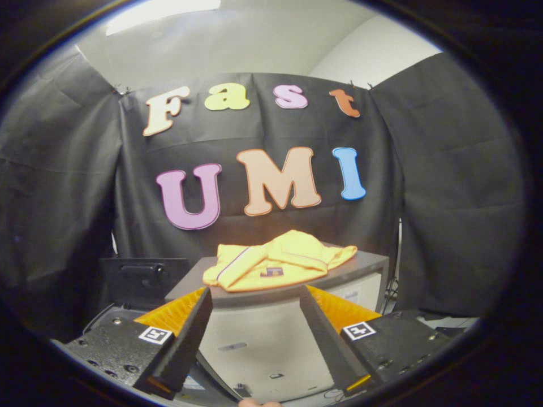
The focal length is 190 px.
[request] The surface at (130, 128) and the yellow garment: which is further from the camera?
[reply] The surface at (130, 128)
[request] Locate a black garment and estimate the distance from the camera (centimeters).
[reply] I can't answer that: there isn't a black garment in the photo.
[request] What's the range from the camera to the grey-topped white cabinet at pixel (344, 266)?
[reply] 29.6 centimetres
